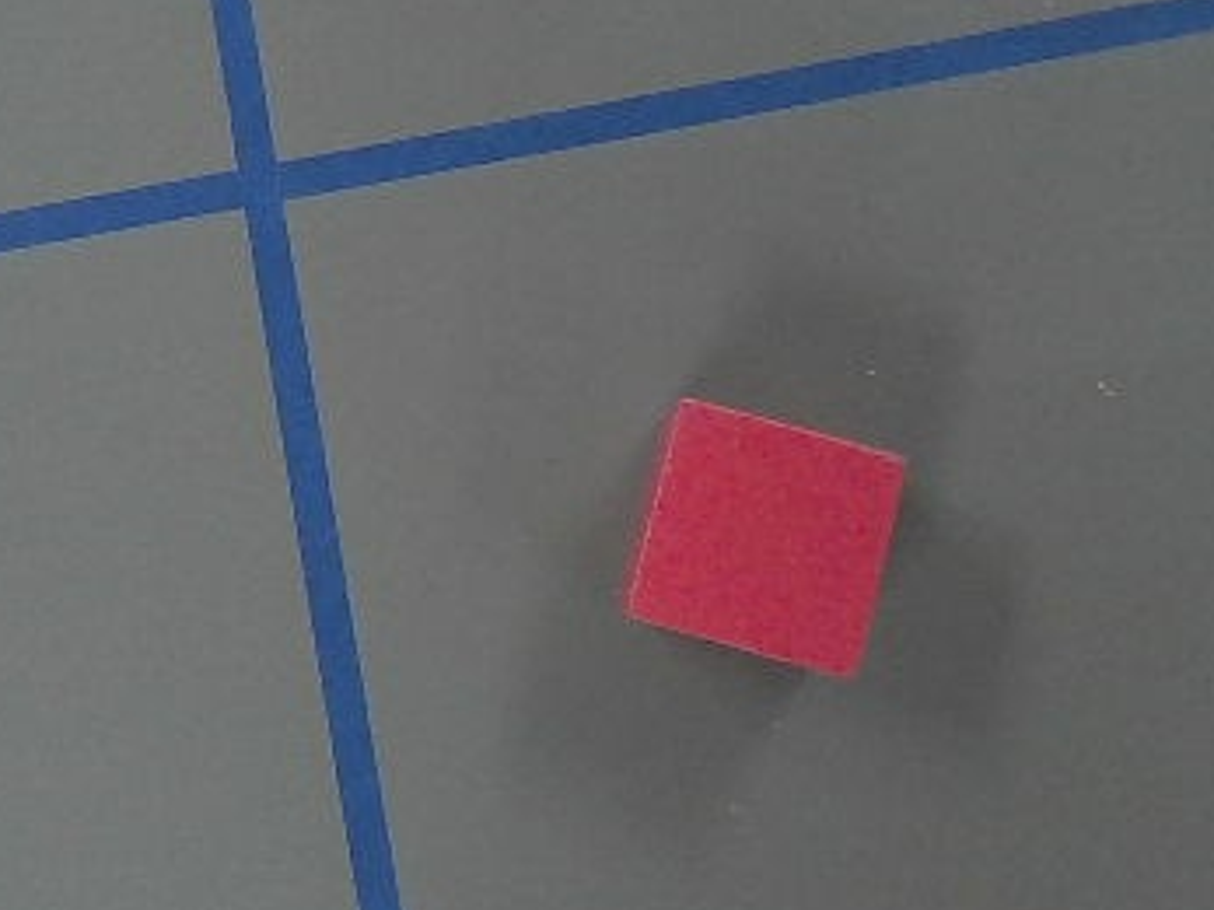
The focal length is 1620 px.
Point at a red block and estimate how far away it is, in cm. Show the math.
Pixel: (771, 512)
Endpoints: (649, 508), (883, 566)
Apparent size = sqrt((883 - 649)**2 + (566 - 508)**2) = 241 px
Actual size ~ 5.2 cm
Distance = focal length * actual size / apparent size = 1620 * 5.2 / 241 = 35.0 cm
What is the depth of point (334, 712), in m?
0.403
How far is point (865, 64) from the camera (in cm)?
41.3
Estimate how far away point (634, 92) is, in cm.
41.5
